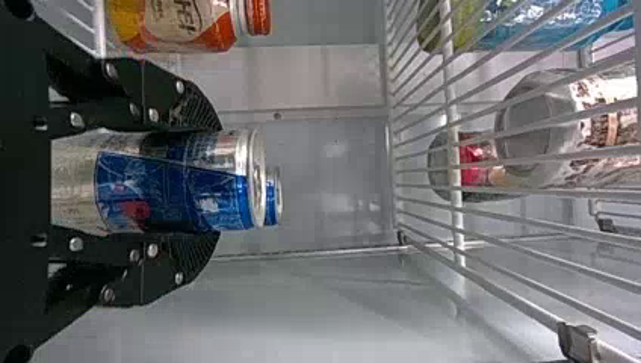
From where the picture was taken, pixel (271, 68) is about 0.434 meters away.
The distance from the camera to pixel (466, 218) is 0.467 meters.
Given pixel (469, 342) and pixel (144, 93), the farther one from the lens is pixel (469, 342).
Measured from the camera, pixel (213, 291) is 0.297 meters away.
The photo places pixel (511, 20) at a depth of 0.285 meters.
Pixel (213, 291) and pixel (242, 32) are 0.235 meters apart.
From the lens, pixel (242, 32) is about 0.294 meters away.
